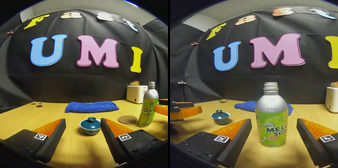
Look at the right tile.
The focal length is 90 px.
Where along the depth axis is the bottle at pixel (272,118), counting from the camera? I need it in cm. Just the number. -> 15.9
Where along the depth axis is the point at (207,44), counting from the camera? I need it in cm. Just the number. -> 96.7
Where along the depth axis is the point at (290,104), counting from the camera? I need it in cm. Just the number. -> 58.6
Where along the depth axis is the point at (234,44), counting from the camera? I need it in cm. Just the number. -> 72.2
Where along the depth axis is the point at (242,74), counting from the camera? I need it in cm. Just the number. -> 73.1
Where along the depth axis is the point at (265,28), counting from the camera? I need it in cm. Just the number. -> 59.7
